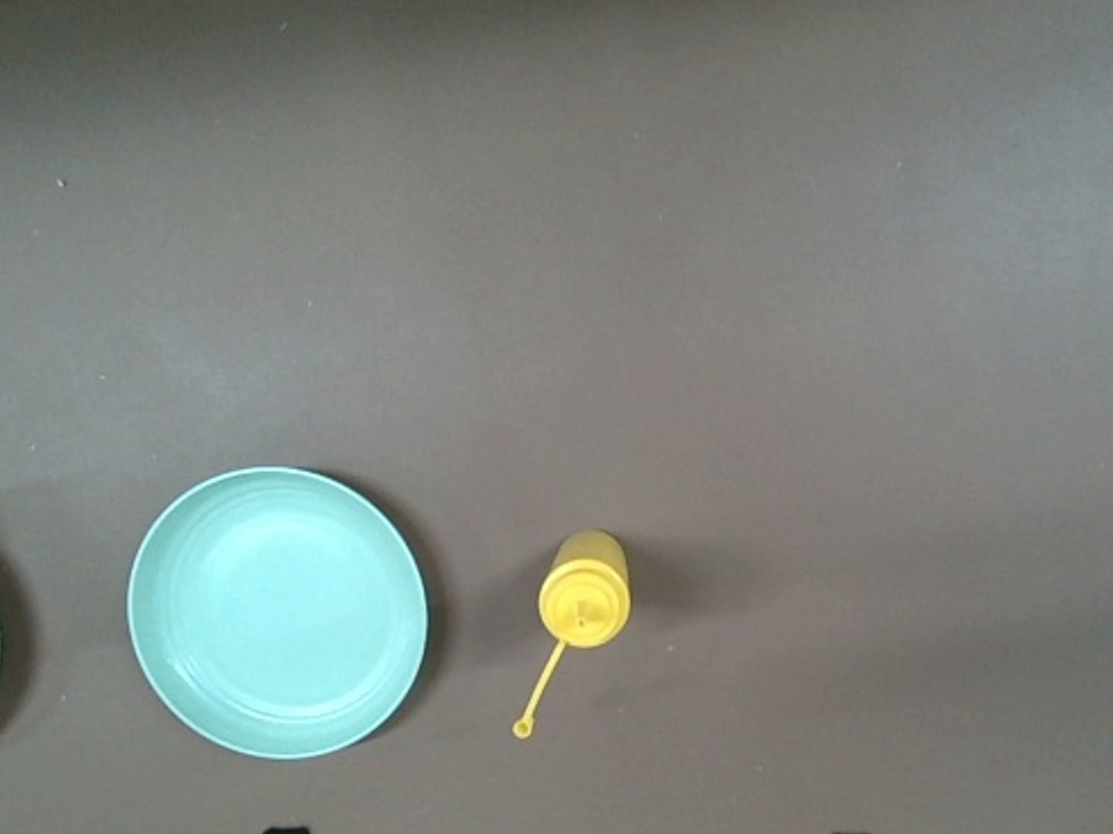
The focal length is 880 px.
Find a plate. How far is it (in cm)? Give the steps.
Position in the image: (277, 594)
Edges: (128, 613), (427, 613)
Size in pixels = 427 - 128 = 299 px
True size ≈ 19.9 cm
Depth = focal length * true size / size in pixels = 880 * 19.9 / 299 = 58.6 cm
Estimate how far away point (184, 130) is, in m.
0.563
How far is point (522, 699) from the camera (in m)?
0.615
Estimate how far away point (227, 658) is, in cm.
60.2
